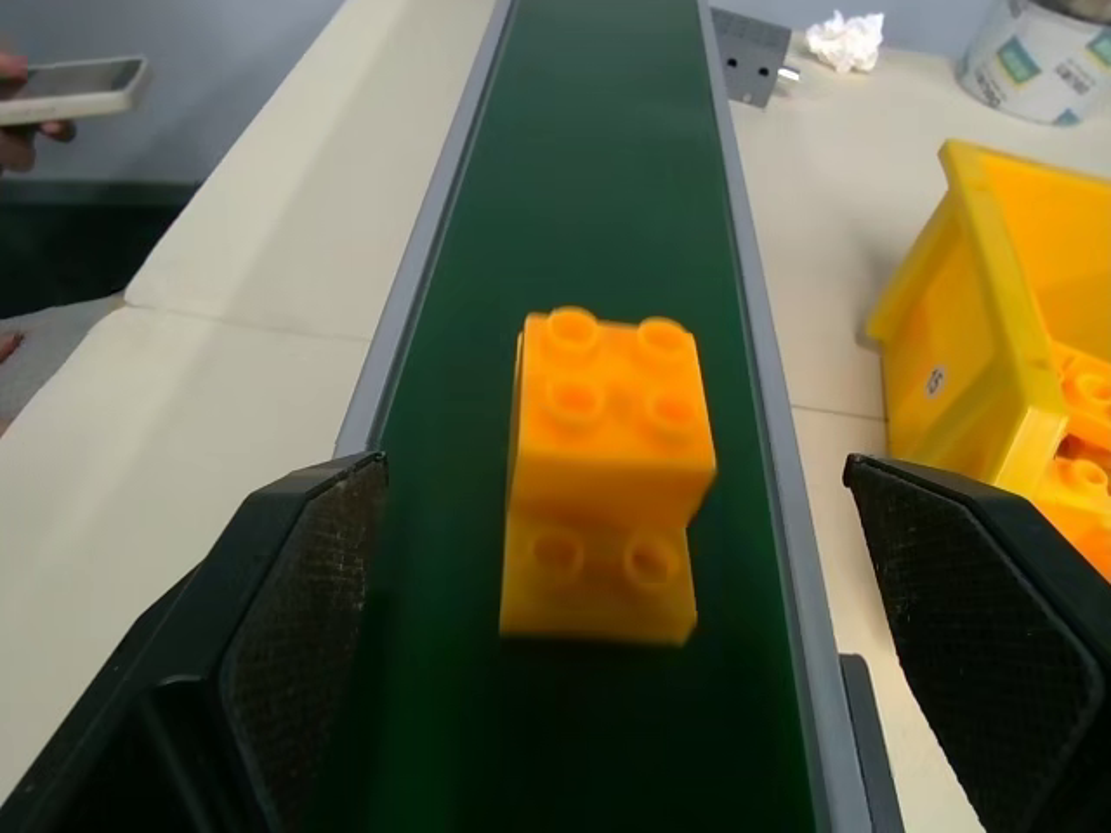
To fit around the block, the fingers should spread 2.8 cm.
